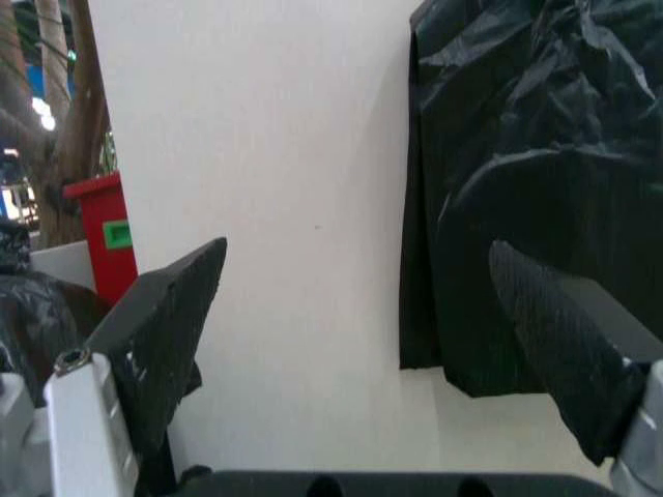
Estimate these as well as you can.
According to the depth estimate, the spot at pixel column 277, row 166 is 47.7 centimetres from the camera.
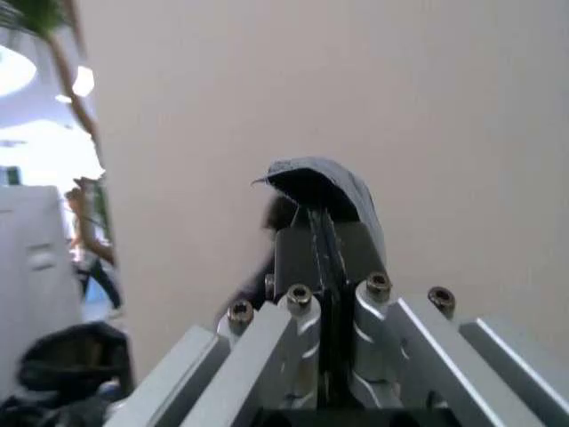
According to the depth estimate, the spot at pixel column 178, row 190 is 64.2 centimetres from the camera.
